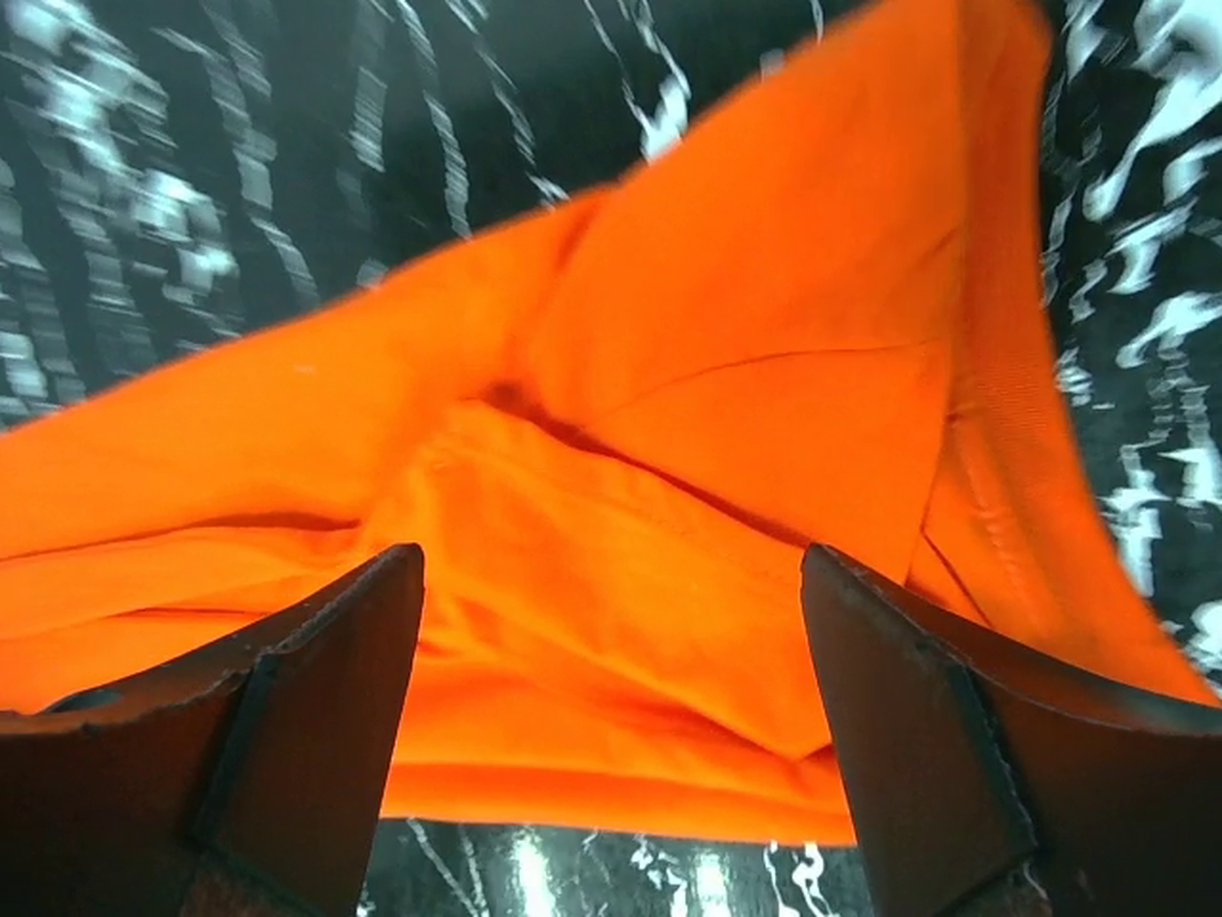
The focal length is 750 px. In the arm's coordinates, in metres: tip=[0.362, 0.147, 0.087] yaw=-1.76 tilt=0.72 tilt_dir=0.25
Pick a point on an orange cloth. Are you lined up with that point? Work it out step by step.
Orange cloth: at (766, 348)
Spot straight below the gripper: (707, 472)
Error right in the picture ≈ 0.016 m
Error up in the picture ≈ 0.037 m
Picture right, in the arm's axes = (cos(yaw), sin(yaw)) = (cos(-1.76), sin(-1.76)) = (-0.188, -0.982)
Picture up, in the arm's axes = (-sin(yaw), cos(yaw)) = (0.982, -0.188)
Move = error right · picture right + error up · picture up = 0.016 · (-0.188, -0.982) + 0.037 · (0.982, -0.188) = (0.033, -0.023) m
Target = tip + move = (0.362, 0.147) + (0.033, -0.023) = (0.395, 0.124) m
Distance to move = √(0.033² + (-0.023)²) = 0.040 m
Lined up (within 0.02 m)? 0.040 ≥ 0.02, so no
